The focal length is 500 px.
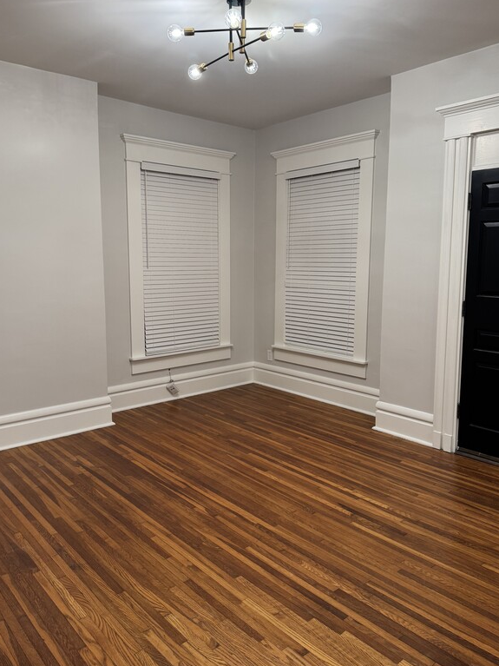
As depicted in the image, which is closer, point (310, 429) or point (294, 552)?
point (294, 552)

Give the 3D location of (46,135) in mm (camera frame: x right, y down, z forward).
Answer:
(-1622, -1582, 3971)

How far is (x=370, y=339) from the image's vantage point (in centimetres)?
483

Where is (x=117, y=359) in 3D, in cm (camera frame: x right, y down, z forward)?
(-129, 25, 489)

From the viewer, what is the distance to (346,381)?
5088 mm

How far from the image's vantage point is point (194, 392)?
5.56m

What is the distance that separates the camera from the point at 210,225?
5534mm

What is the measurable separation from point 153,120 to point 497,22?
3.10 metres

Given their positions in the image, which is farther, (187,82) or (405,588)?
(187,82)

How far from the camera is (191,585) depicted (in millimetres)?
2316

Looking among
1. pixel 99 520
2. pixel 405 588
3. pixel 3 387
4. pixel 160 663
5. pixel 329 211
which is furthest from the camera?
pixel 329 211

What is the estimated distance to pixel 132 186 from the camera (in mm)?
4811

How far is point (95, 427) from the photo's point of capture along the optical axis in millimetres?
4448

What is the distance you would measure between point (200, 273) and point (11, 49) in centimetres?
266

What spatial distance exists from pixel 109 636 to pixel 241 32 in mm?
2907

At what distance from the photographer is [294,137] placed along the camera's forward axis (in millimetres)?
5366

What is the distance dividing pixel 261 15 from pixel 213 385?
3.74 metres

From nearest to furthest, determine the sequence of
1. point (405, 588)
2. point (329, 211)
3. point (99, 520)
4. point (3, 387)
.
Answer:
point (405, 588), point (99, 520), point (3, 387), point (329, 211)

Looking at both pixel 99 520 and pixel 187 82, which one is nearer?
pixel 99 520

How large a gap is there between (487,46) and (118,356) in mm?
3956

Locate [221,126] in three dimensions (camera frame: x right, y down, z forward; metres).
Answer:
(-0.31, -2.29, 5.51)

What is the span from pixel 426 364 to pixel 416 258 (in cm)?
86

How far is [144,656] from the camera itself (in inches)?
74.9
